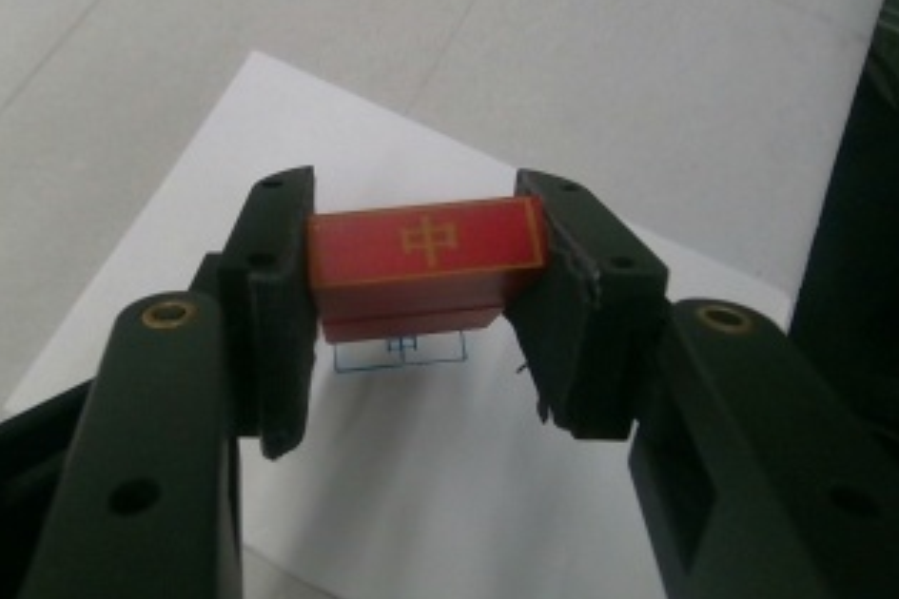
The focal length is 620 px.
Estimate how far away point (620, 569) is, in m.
0.128
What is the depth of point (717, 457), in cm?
6.2
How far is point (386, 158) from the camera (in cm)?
15.9
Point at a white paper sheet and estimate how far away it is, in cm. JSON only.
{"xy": [440, 509], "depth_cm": 13.1}
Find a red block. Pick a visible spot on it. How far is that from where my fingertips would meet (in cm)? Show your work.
Where the fingertips would meet: at (398, 252), depth ≈ 10.8 cm
Red block: at (418, 269), depth ≈ 9.1 cm
Ahead = object depth − fingertip depth = 9.1 − 10.8 = -1.7 cm
Right of the fingertips ≈ 0.2 cm
Down from the fingertips ≈ 0.3 cm
Total distance = √(ahead² + right² + down²) = √((-1.7)² + 0.2² + 0.3²) = 1.7 cm
